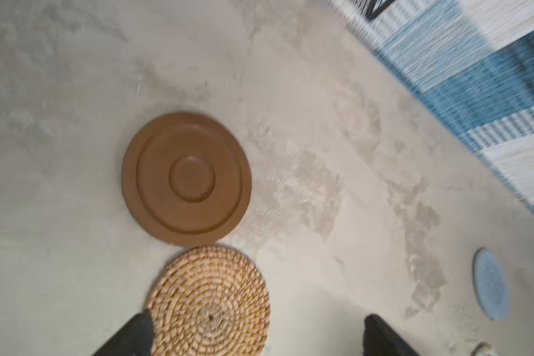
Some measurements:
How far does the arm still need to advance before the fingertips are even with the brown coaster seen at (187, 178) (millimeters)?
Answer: Roughly 139 millimeters ahead of the tips.
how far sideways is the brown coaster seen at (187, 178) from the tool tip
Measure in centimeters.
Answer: I'd say 5.8 centimeters to the left.
